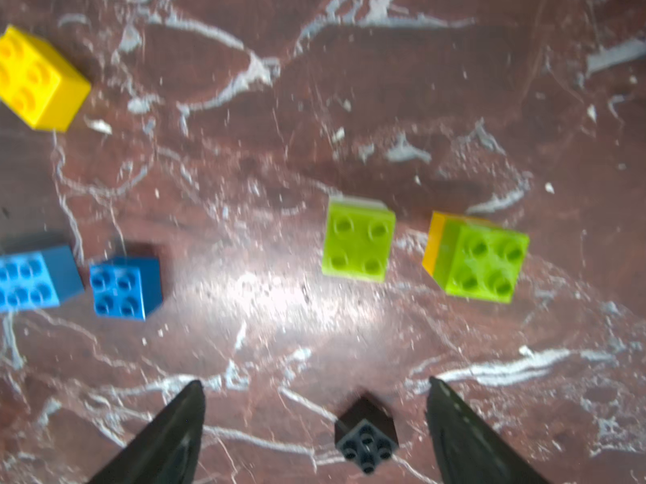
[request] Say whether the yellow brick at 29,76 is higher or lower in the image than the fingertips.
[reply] higher
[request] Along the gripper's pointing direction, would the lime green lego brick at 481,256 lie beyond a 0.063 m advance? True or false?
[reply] false
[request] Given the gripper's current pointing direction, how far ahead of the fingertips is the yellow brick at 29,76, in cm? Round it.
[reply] 10 cm
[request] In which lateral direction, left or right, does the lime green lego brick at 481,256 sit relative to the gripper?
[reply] right
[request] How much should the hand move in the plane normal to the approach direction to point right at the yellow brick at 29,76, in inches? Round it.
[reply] 6 in left and 4 in up
